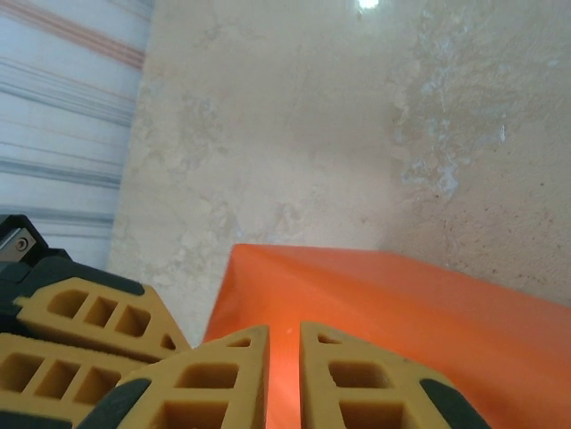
1. Where along the depth axis is pixel [285, 416], counting from the camera? Report lengths in inches.
4.9 in.
2. What is the distance between the camera and pixel [67, 276]? Report lengths in inches.
I'd say 5.1 in.
3. Which is closer to the camera if you compare pixel [267, 248] and pixel [142, 277]?
Looks like pixel [267, 248].
4. Checking: how far is pixel [411, 344] from my camera right now? Report lengths in inches.
The depth is 4.0 in.
5. What's the 3D distance pixel [267, 248] to pixel [67, 276]? Report lengths in inches.
About 3.1 in apart.
